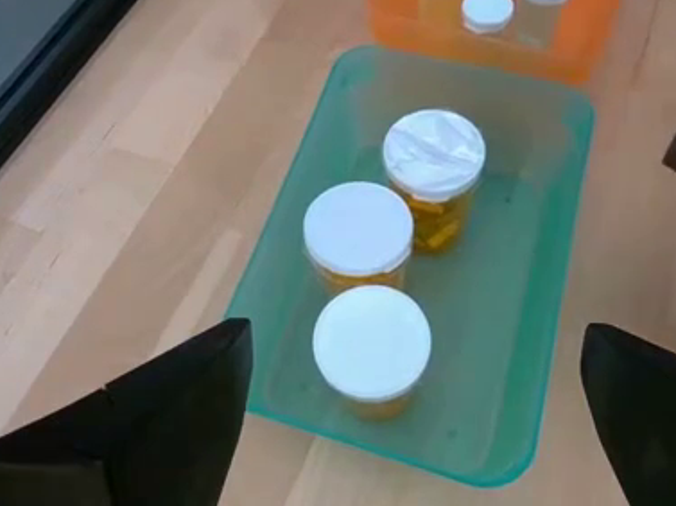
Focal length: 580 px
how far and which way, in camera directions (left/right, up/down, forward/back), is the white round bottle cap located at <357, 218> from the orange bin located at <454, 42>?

Left: 0.050 metres, then down: 0.095 metres, then back: 0.060 metres

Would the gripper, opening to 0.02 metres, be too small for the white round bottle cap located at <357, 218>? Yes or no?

Yes

